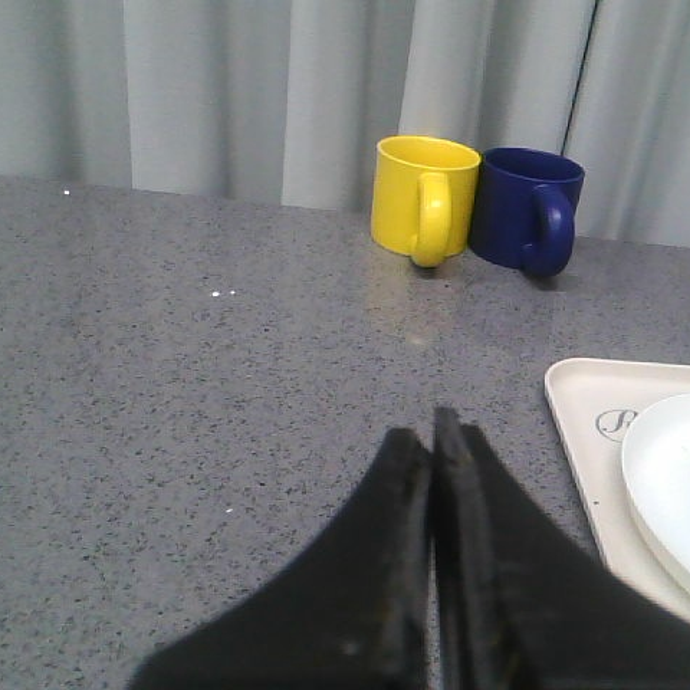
Query: In a right-to-left scan of the image, is the dark blue mug @ (522, 226) met after or before the midpoint?
Result: before
Query: Suppose a toy car drives from the dark blue mug @ (522, 226) straight to the photo's right side. Does it have to cross the middle of the photo?
Result: no
